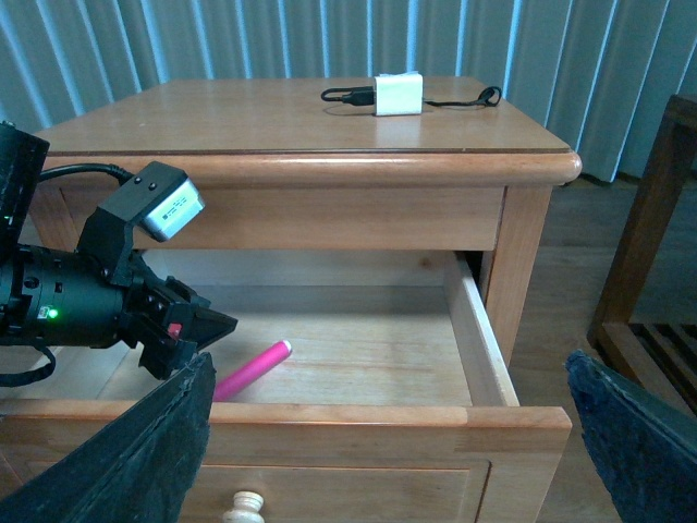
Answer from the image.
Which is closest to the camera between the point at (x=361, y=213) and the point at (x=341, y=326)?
The point at (x=361, y=213) is the nearer one.
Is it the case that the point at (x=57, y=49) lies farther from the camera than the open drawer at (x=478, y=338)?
Yep.
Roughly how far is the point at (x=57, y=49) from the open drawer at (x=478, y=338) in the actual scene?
Straight line: 162.1 cm.
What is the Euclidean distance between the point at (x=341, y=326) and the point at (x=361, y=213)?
That's roughly 15.0 cm.
